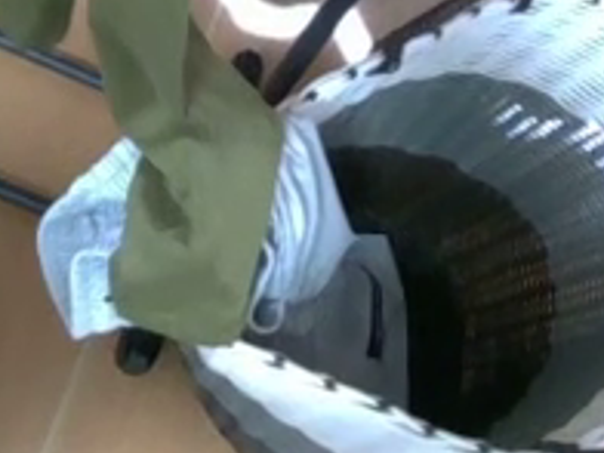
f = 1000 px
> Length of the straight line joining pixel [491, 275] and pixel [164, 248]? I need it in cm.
About 62.3 cm apart.
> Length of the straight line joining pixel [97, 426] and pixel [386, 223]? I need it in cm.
About 37.2 cm apart.
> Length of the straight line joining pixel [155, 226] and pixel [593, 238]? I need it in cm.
About 56.7 cm apart.
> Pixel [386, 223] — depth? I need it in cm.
Around 111.2 cm.
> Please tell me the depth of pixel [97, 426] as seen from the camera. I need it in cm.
99.3 cm, roughly.
